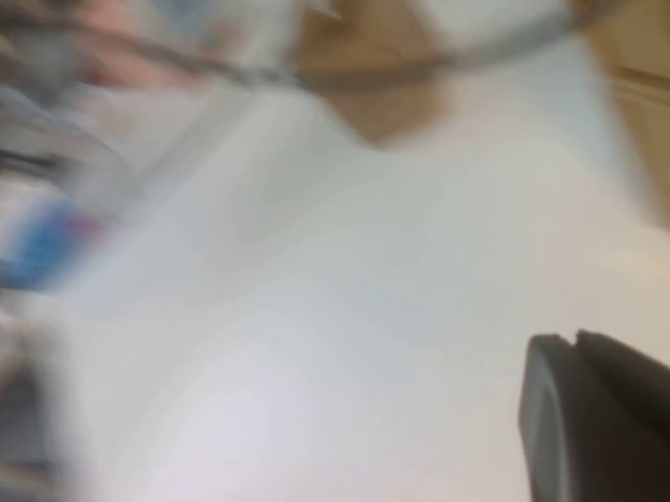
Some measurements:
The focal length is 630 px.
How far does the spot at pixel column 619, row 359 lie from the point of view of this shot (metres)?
0.102
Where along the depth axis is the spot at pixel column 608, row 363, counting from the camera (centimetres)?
10.0
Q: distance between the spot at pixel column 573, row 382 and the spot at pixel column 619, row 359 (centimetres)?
1.3
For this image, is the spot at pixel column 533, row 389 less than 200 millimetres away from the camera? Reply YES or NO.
YES
